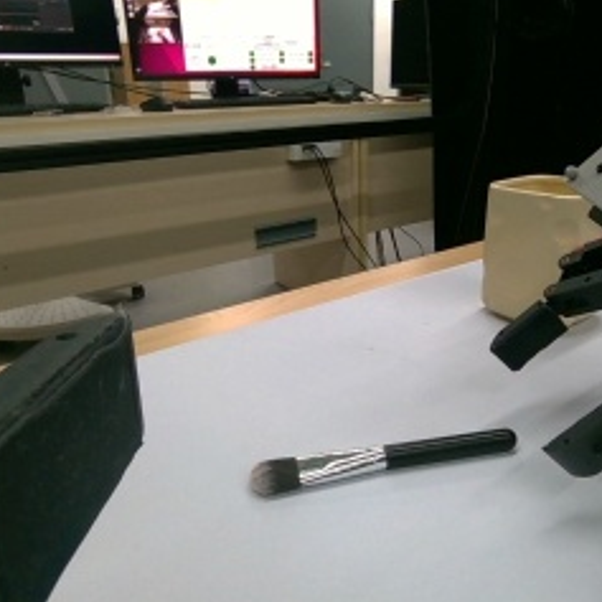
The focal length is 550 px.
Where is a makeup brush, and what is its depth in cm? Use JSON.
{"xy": [288, 473], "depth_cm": 27.5}
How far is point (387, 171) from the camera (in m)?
1.782
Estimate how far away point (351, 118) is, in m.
1.407
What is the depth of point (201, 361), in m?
0.405
